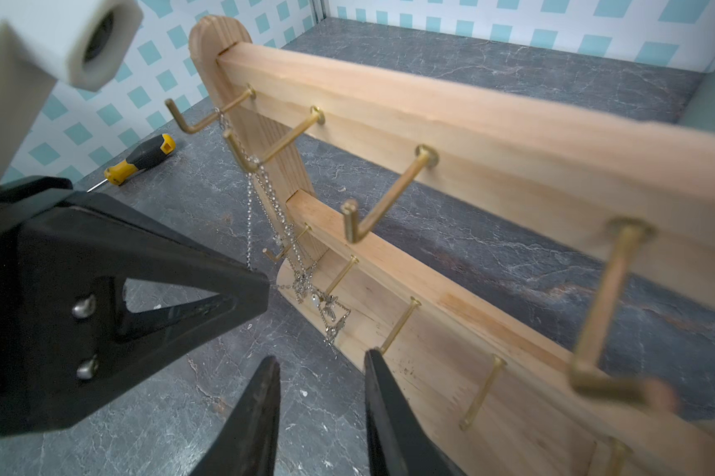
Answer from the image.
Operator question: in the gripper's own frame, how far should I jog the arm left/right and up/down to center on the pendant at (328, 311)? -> 6 mm to the right and 70 mm down
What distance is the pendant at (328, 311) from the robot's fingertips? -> 125 mm
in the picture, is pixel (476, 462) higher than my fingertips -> no
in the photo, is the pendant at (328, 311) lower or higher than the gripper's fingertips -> higher
